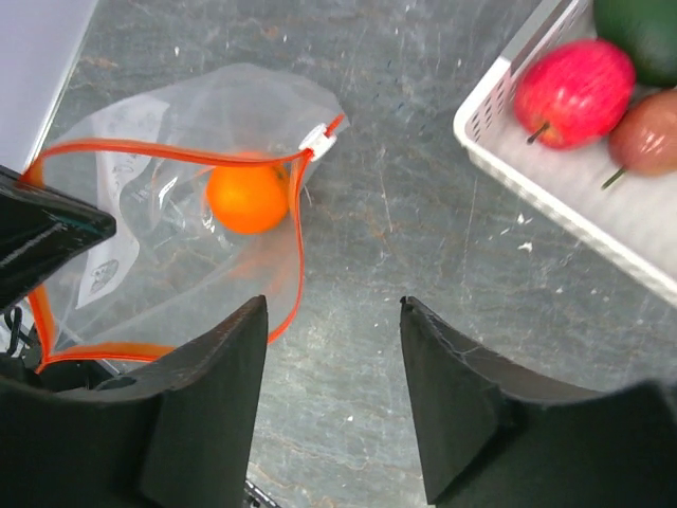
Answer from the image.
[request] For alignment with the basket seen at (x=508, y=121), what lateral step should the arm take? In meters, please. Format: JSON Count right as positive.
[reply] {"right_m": 0.156}
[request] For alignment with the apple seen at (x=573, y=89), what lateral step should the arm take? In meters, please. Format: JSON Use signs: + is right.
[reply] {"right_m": 0.170}
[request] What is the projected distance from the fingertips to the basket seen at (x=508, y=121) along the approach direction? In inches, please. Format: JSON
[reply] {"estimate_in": 9.7}
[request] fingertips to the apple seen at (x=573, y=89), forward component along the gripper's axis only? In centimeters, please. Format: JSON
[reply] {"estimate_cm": 19.3}
